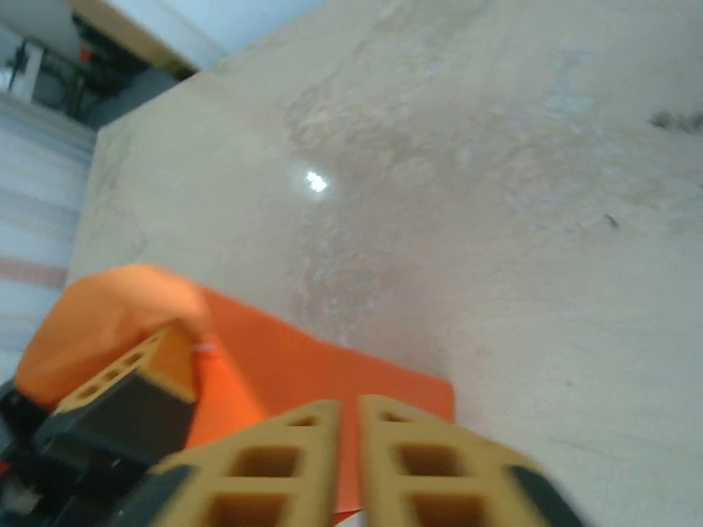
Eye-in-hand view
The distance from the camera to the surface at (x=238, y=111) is 21.2 in.
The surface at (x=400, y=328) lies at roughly 13.4 in from the camera.
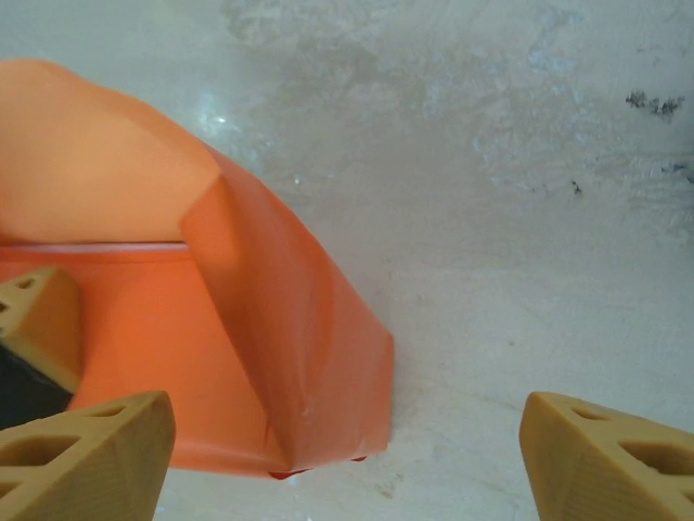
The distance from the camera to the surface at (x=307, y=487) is 10.1 in.
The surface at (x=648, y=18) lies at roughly 11.2 in from the camera.
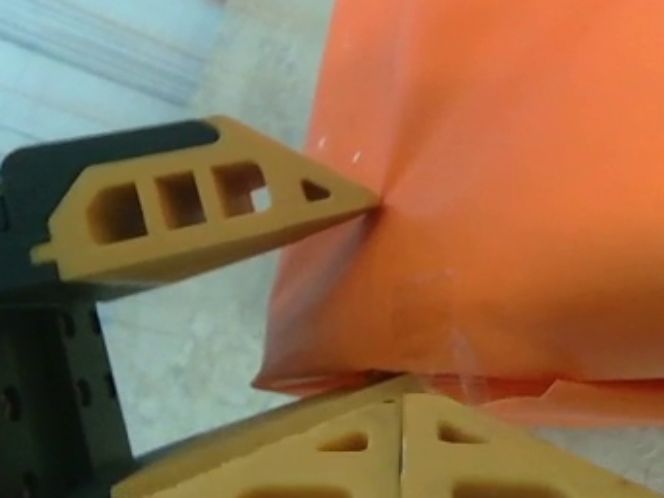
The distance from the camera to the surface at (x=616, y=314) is 3.9 in.
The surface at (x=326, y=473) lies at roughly 3.0 in from the camera.
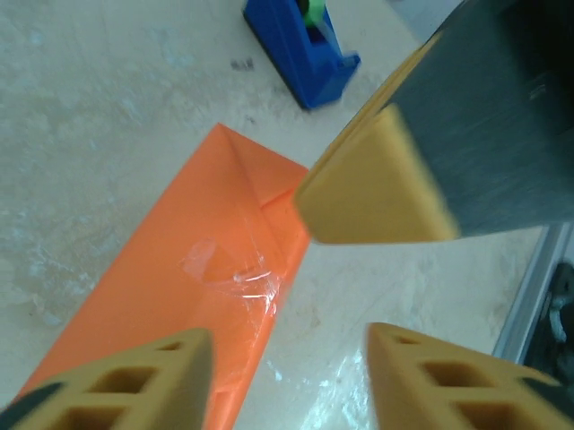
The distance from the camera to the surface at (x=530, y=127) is 3.2 in.
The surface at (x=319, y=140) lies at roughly 15.9 in from the camera.
